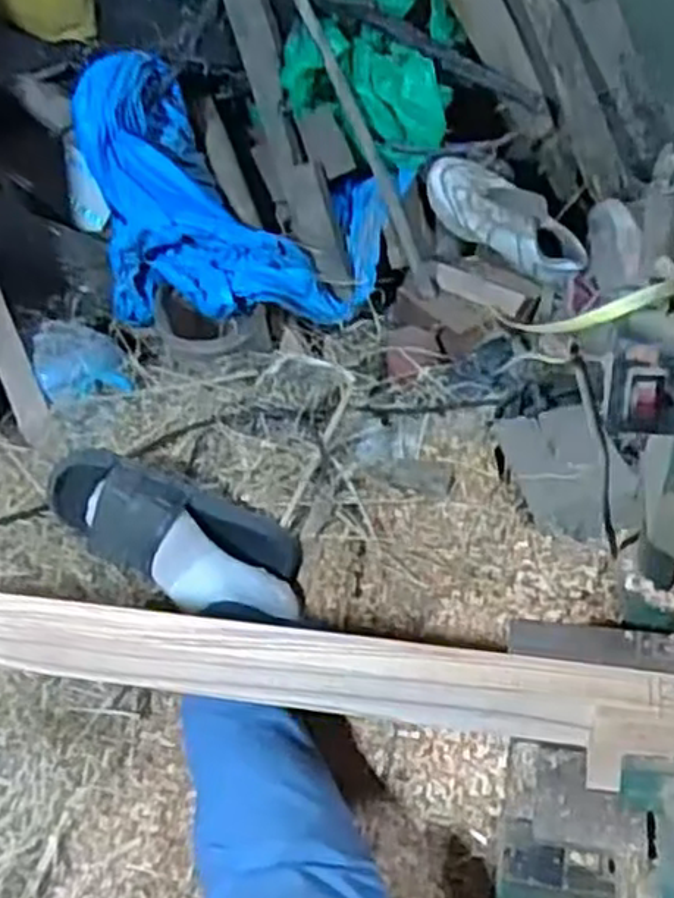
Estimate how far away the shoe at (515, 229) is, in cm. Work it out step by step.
Edge pixels: (425, 175), (586, 267)
True span across the view ≈ 25.9 cm
Apparent span = sqrt((586 - 425)^2 + (267 - 175)^2) = 185 px
Focal length ≈ 940 px
Distance = focal length * true span / apparent span = 940 * 25.9 / 185 = 131.6 cm
